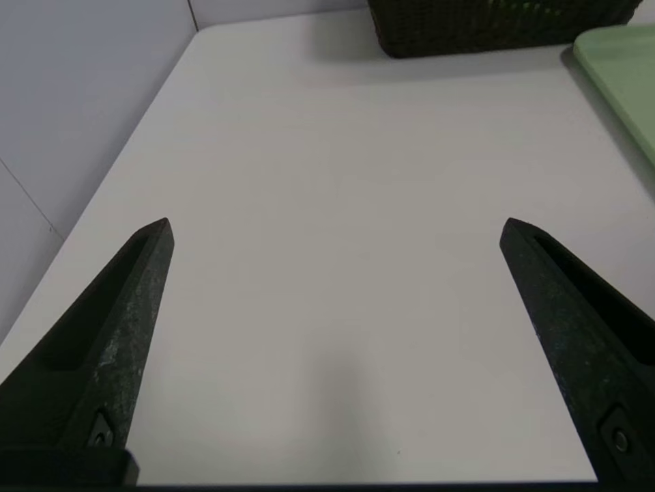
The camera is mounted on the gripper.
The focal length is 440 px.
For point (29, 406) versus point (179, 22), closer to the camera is point (29, 406).
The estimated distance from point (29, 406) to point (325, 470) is 171 millimeters.
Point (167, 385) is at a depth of 245 millimeters.
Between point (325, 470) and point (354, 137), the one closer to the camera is point (325, 470).
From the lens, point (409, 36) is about 441 millimeters away.
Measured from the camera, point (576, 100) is 379 millimeters away.
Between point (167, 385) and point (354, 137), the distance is 250 millimeters.
